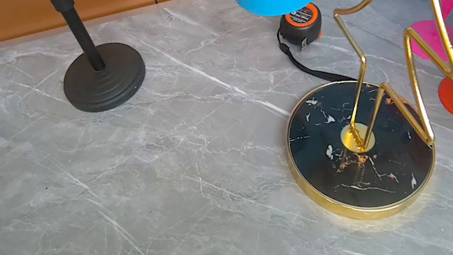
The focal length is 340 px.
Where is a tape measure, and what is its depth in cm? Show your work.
Position in the image: (299, 28)
Edges: (280, 36), (320, 19)
Size in pixels = sqrt((320 - 280)^2 + (36 - 19)^2) = 43 px
Physical size ≈ 5.7 cm
Depth = focal length * physical size / size in pixels = 340 * 5.7 / 43 = 45.1 cm
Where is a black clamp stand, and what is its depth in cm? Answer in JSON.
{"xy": [106, 73], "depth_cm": 46.3}
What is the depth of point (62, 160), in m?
0.42
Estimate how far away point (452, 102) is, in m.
0.41
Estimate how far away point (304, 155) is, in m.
0.37
